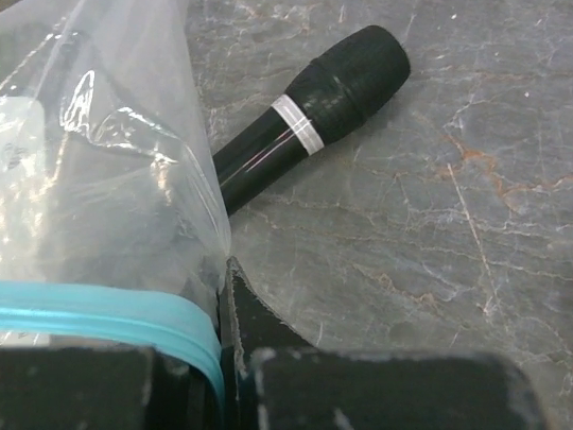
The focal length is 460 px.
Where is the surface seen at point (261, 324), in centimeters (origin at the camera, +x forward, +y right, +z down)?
(8.9, -0.5, 2.1)

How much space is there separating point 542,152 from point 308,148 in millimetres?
125

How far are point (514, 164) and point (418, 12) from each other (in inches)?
4.24

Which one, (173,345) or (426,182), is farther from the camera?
(426,182)

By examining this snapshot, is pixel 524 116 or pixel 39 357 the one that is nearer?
pixel 39 357

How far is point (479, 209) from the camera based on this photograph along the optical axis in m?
0.260

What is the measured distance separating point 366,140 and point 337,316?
4.03 inches

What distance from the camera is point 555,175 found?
259 mm

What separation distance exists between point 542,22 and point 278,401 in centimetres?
31.0

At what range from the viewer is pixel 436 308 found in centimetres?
25.1

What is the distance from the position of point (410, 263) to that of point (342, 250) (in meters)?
0.036

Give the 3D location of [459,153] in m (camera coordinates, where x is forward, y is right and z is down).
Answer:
(0.268, 0.094, -0.034)

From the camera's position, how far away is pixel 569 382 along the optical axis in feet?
0.778

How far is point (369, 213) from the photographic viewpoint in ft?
0.873

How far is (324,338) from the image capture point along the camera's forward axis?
254 millimetres

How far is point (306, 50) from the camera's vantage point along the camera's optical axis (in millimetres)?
294

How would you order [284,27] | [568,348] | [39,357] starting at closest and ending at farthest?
[39,357], [568,348], [284,27]

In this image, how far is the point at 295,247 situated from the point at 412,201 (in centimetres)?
6.9

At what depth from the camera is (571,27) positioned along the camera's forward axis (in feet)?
0.906

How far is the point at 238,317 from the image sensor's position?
9.1 cm

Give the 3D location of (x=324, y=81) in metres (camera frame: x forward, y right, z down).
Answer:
(0.246, 0.019, -0.071)

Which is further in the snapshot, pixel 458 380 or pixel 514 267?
pixel 514 267

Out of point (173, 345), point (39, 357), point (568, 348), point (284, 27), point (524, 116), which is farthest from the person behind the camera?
point (284, 27)
